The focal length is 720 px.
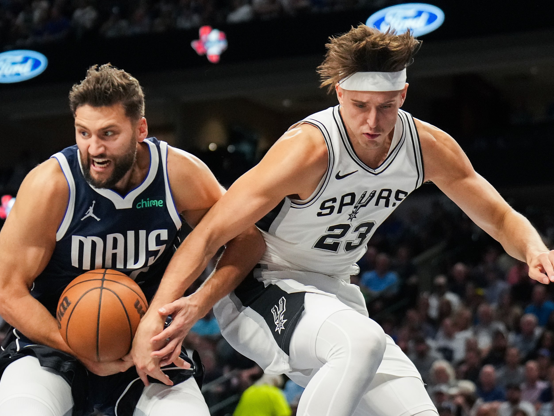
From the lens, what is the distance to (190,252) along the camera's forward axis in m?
3.26

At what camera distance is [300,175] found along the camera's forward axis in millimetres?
3275

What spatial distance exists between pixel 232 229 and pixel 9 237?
1017 millimetres

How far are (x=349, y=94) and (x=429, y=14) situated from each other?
37.6 feet

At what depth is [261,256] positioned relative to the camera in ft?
12.1

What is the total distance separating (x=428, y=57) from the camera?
15.4m

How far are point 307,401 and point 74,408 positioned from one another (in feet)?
3.65

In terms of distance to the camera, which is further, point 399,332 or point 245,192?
point 399,332

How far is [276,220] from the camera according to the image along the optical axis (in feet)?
11.7

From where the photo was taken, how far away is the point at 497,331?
29.3 ft

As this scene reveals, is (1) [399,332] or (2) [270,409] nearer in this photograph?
(2) [270,409]

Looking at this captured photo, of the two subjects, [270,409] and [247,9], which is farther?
[247,9]

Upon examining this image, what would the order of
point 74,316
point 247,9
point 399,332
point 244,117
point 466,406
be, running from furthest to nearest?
point 244,117 > point 247,9 > point 399,332 > point 466,406 > point 74,316

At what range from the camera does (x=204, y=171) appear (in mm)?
3593

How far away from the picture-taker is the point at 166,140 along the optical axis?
823 inches

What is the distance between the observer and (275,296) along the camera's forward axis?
350 centimetres

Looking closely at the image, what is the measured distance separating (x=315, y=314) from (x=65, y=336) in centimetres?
112

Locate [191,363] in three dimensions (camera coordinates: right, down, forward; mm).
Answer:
(-424, 774, 3615)

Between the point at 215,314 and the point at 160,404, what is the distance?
2.16 ft

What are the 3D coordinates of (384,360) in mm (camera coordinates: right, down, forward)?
(514, 731, 3469)

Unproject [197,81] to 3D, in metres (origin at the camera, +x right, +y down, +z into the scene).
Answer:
(-1.88, -3.01, 17.25)

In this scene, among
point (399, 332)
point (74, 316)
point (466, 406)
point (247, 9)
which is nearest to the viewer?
point (74, 316)

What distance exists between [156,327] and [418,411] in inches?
49.5
